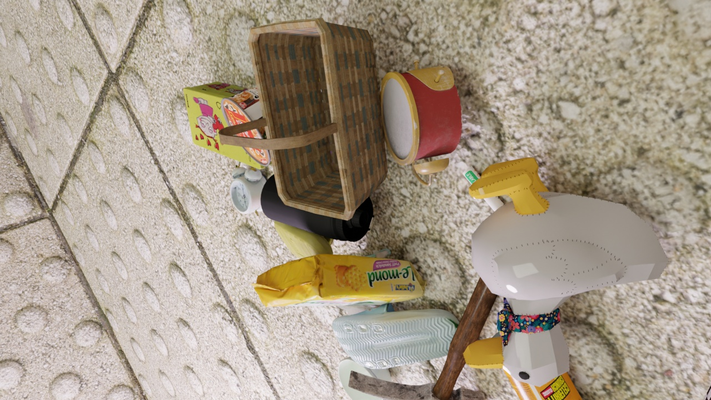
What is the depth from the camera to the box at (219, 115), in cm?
97.2
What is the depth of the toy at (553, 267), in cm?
58.4
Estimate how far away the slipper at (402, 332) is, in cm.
87.1
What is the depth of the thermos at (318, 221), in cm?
82.7
